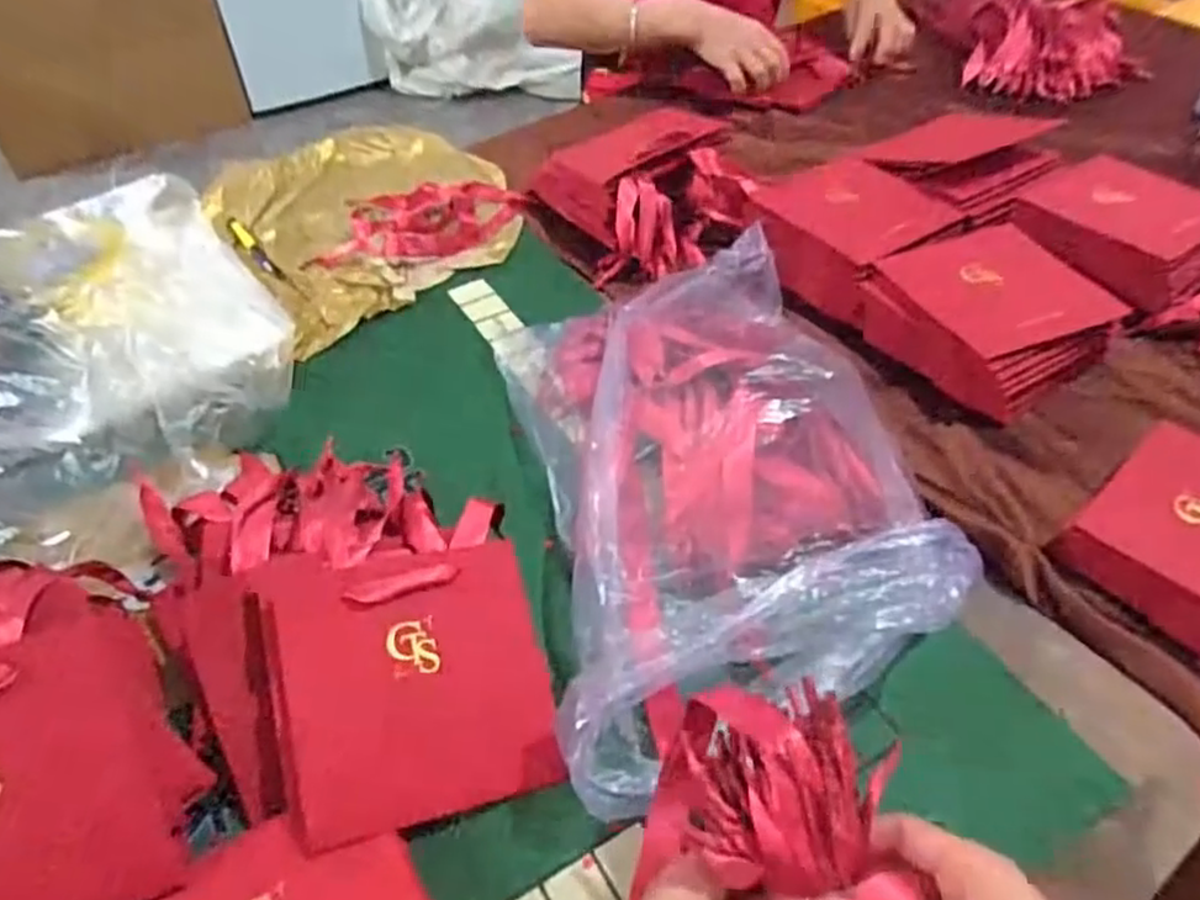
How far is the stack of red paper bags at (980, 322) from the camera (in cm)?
68.8
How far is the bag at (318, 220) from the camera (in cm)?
89.6
